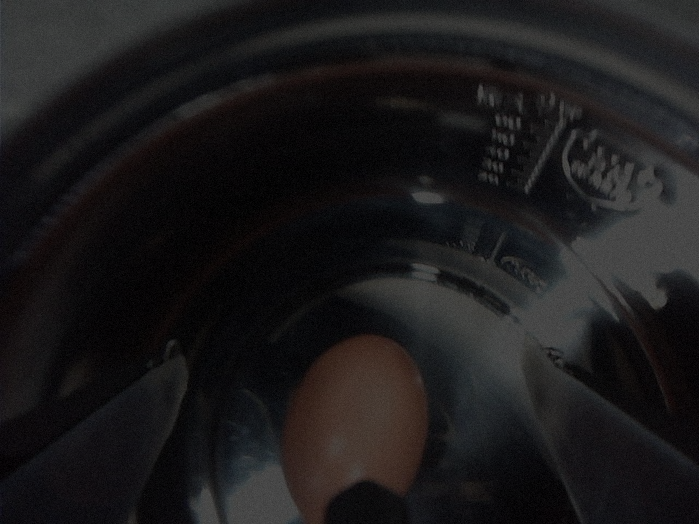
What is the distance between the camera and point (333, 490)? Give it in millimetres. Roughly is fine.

130 mm

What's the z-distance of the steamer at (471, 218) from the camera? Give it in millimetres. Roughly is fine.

169 mm

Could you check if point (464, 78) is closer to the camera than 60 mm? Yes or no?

no

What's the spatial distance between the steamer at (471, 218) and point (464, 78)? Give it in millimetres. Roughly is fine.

54 mm

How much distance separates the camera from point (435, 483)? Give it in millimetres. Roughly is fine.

181 mm

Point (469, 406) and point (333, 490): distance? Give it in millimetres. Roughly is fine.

79 mm

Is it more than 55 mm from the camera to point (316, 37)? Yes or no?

yes

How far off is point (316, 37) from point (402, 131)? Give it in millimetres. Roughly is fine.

36 mm

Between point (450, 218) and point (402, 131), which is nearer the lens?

point (402, 131)

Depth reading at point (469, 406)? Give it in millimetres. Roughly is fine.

191 mm

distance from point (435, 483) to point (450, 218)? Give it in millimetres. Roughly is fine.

97 mm

